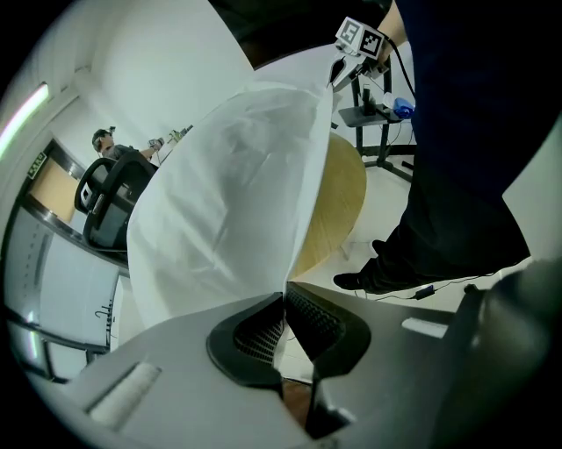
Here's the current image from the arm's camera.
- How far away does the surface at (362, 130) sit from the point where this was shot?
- about 0.716 m
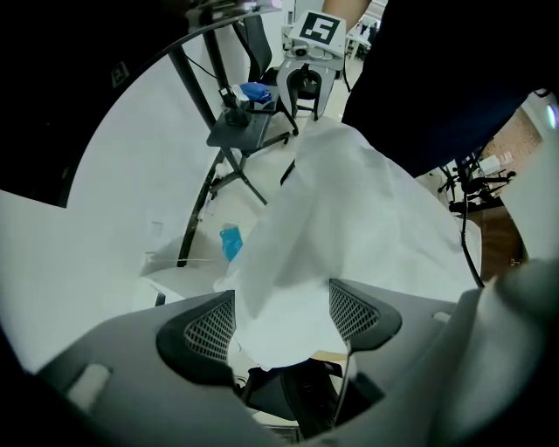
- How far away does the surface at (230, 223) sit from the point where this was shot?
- about 0.994 m
